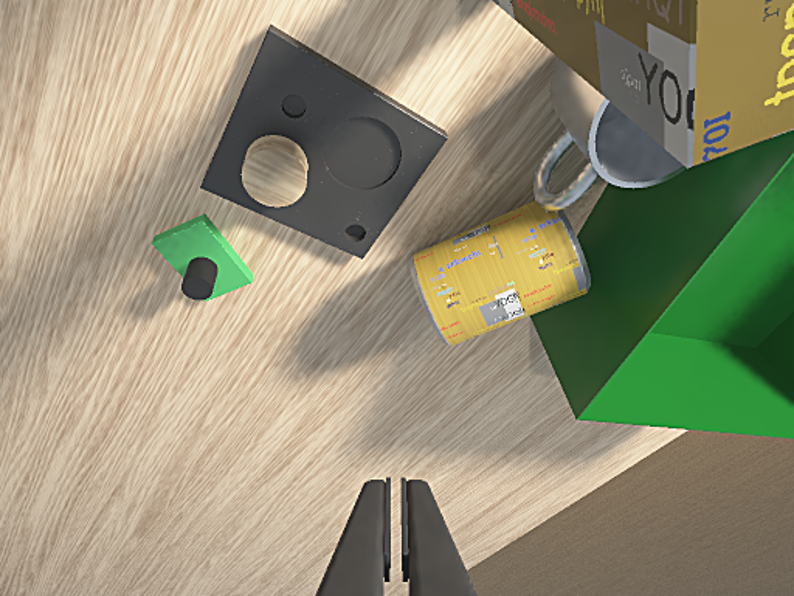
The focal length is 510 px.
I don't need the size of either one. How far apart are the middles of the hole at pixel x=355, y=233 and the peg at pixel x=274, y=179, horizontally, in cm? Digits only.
7.3
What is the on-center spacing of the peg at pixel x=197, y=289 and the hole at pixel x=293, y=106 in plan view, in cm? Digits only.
14.1
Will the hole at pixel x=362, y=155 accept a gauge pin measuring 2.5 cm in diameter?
yes
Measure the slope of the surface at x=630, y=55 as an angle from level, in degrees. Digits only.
90
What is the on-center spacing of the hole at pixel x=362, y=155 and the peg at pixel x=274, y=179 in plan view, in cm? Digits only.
5.5
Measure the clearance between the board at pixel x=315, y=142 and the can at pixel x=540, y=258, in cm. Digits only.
2.8
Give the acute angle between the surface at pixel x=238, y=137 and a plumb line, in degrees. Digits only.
90
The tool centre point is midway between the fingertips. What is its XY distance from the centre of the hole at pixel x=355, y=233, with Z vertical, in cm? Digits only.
6.9
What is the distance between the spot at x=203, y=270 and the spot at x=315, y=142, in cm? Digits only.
12.1
